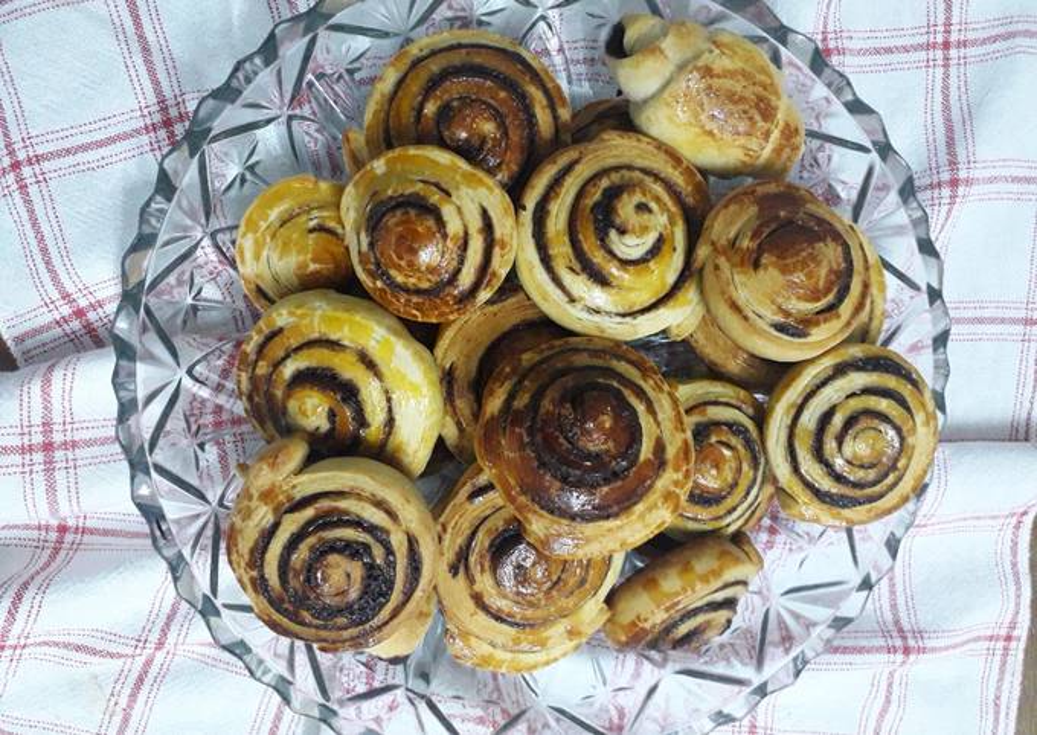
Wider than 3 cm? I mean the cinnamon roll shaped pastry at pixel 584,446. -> yes
